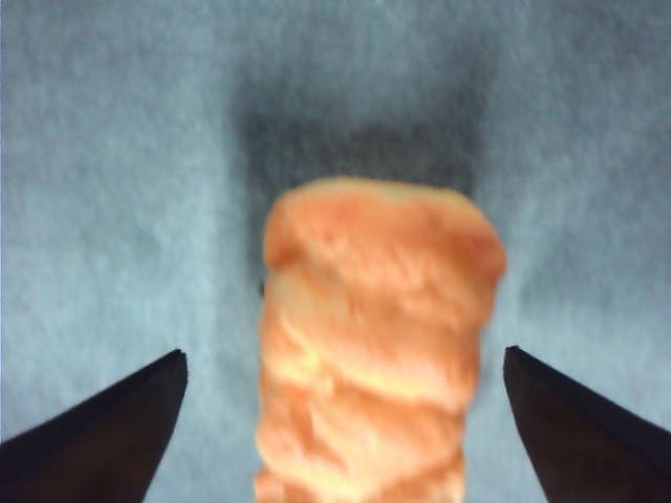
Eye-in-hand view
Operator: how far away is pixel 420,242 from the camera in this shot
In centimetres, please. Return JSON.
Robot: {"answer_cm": 9.7}
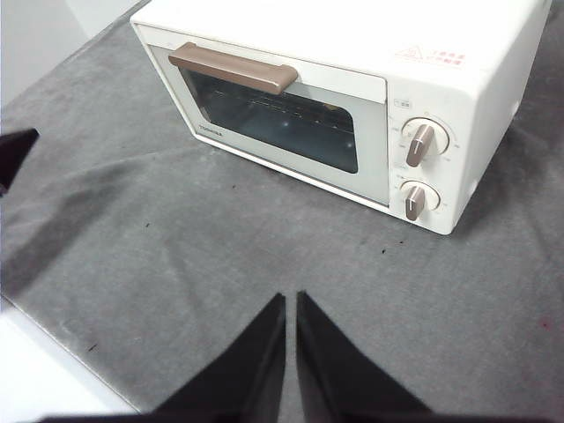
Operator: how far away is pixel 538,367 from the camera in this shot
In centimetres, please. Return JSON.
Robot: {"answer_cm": 33.5}
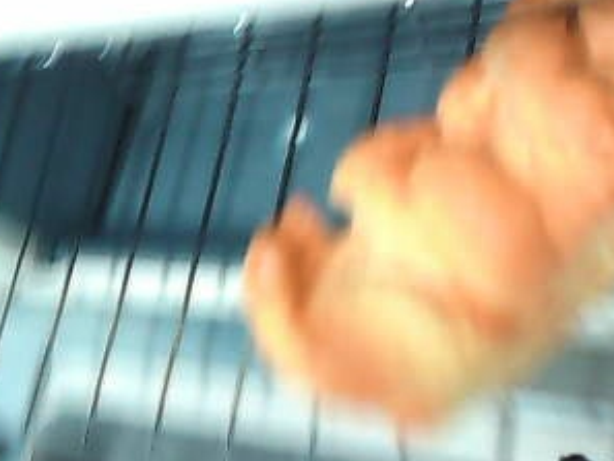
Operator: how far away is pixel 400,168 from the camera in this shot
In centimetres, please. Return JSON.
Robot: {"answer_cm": 16.7}
